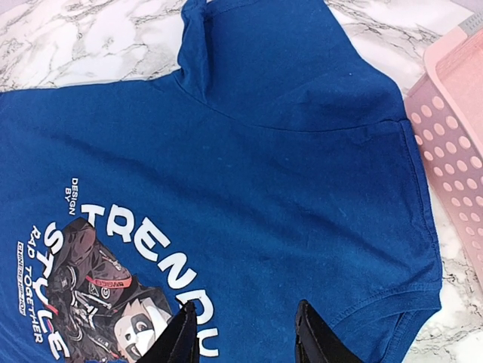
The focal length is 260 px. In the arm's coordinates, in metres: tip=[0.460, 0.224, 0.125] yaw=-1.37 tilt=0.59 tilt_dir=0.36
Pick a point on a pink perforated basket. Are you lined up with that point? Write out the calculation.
Pink perforated basket: at (445, 102)
Where the gripper would land: (258, 270)
Gap right in the picture ~ 0.118 m
Gap up in the picture ~ 0.097 m
Picture right, in the arm's axes = (cos(yaw), sin(yaw)) = (cos(-1.37), sin(-1.37)) = (0.199, -0.980)
Picture up, in the arm's axes = (-sin(yaw), cos(yaw)) = (0.980, 0.199)
Move = gap right * picture right + gap up * picture up = 0.118 * (0.199, -0.980) + 0.097 * (0.980, 0.199) = (0.119, -0.096) m
Target = tip + move = (0.460, 0.224) + (0.119, -0.096) = (0.579, 0.128) m
Distance to move = sqrt(0.119**2 + (-0.096)**2) = 0.153 m
Lined up (within 0.02 m)? 0.153 >= 0.02, so no
